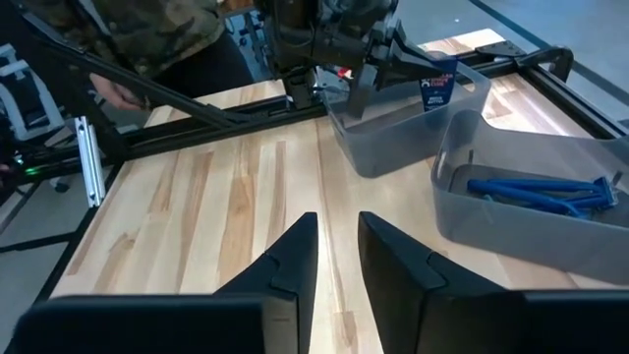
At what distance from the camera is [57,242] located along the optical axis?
1.791m

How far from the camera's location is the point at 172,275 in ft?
1.286

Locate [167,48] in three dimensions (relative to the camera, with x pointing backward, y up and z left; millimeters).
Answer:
(-663, 263, 302)

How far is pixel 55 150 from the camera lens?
642 millimetres

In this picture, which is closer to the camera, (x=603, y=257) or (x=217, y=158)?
(x=603, y=257)

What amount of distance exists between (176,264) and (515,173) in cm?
43.5

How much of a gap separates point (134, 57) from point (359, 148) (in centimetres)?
53.3

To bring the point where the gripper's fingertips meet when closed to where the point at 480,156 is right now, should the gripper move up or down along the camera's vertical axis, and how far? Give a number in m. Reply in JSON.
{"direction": "up", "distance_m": 0.041}

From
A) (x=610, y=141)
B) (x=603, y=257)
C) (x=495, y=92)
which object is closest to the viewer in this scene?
(x=603, y=257)

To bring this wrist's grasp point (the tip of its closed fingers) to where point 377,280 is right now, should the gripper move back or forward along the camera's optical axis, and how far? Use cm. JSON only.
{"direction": "back", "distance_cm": 2.4}

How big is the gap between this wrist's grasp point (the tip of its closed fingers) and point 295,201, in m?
0.332

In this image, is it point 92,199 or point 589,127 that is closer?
point 589,127

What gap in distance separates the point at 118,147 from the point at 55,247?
165.6cm

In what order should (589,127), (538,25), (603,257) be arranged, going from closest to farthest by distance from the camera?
(603,257)
(589,127)
(538,25)

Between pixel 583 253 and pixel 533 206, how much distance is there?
7.8 cm

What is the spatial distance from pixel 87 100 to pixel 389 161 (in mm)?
492

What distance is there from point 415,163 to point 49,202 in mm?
2507

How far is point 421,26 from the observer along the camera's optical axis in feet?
8.997

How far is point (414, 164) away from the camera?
438 mm

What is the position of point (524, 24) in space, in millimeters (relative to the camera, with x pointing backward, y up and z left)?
(-2376, 1132, -1591)

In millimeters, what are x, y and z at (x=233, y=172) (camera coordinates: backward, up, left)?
(-513, 4, 127)

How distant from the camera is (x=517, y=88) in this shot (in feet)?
1.660

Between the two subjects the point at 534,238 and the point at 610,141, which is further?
the point at 610,141

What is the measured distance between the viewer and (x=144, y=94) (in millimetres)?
515

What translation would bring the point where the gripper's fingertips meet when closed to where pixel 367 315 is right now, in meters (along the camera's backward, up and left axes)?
(-0.200, -0.117, -0.042)

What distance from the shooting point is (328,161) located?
18.93 inches

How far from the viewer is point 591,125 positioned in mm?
406
